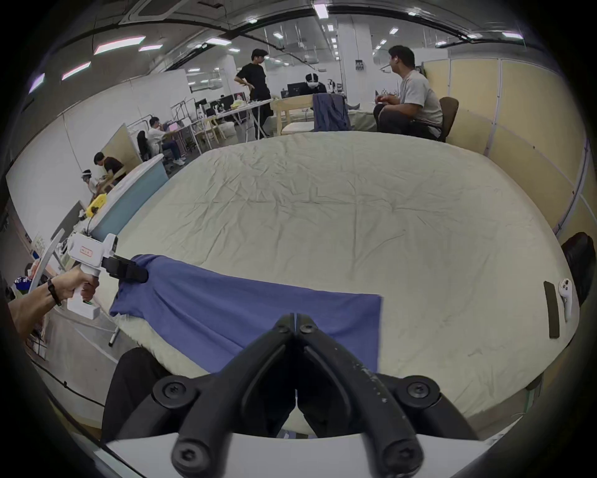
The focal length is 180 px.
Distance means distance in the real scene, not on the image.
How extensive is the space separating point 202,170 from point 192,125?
10.264ft

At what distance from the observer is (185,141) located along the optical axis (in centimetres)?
359.0

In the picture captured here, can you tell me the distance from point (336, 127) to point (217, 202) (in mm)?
1003

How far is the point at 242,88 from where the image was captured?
17.281 feet

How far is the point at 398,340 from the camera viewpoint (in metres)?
0.197

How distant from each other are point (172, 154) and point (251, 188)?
143.74 inches

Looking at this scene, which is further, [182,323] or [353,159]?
[353,159]

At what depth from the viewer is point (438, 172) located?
473mm

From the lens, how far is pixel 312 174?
543 mm

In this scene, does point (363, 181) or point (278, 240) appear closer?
point (278, 240)

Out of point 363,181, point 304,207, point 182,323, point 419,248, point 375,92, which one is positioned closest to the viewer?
point 182,323

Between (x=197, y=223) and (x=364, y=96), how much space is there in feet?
21.975

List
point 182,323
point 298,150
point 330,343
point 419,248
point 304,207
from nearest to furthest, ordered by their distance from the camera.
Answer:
point 330,343 → point 182,323 → point 419,248 → point 304,207 → point 298,150

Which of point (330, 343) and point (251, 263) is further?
point (251, 263)

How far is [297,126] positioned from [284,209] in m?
1.251

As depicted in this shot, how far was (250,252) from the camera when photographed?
35.5 centimetres

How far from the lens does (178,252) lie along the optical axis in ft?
1.303

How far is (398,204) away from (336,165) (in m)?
0.273

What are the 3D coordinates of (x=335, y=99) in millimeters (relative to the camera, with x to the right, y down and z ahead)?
(247, -958, 942)

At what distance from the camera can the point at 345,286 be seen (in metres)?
0.274

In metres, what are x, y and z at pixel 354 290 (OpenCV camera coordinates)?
(0.088, 0.082, 0.265)

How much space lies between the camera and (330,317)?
0.234m

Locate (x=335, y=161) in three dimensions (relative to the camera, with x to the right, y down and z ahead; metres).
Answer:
(0.130, -0.278, 0.586)
